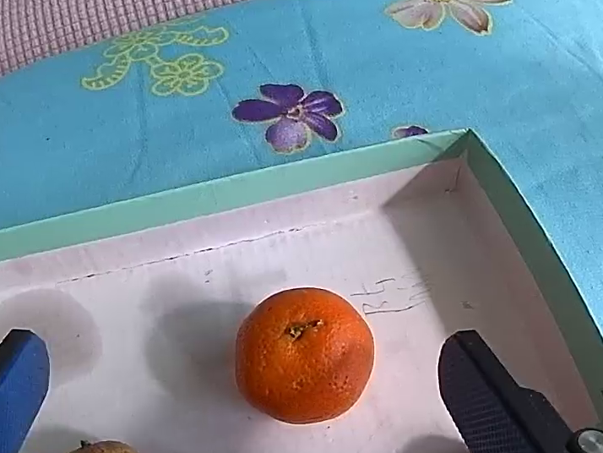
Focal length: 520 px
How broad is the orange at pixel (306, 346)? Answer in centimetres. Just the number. 4
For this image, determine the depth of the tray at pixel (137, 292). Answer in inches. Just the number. 7
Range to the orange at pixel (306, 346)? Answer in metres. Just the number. 0.13
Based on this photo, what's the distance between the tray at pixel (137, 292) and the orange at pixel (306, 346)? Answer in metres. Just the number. 0.07
